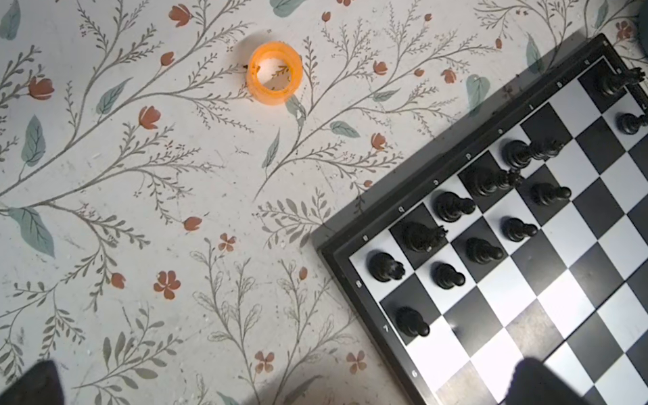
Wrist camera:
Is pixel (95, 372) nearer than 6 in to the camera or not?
No
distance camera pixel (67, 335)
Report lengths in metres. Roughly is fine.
0.29 m
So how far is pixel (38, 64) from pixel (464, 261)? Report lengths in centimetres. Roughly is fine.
32 cm
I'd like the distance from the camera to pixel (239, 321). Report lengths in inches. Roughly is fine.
12 in
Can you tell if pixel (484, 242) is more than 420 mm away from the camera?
No
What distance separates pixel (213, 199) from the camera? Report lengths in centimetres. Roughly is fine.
31 cm
